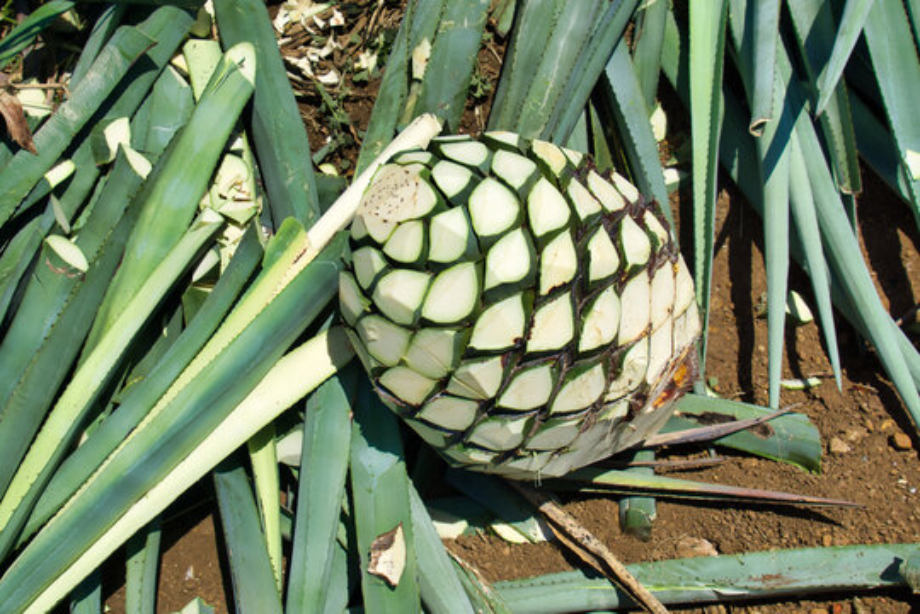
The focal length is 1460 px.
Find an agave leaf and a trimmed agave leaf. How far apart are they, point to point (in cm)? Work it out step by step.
Agave leaf: pixel (150, 386), depth ≈ 186.3 cm
Trimmed agave leaf: pixel (678, 488), depth ≈ 203.8 cm
Difference across the image ≈ 71.5 cm
Depth difference = 203.8 - 186.3 = 17.5 cm
Straight-line distance = √(difference across the image² + depth difference²) = √(71.5² + 17.5²) = 73.6 cm
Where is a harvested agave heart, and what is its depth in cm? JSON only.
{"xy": [517, 304], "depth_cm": 175.7}
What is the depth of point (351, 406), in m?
1.960
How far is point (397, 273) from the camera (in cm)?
176.1
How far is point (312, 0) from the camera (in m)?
2.280
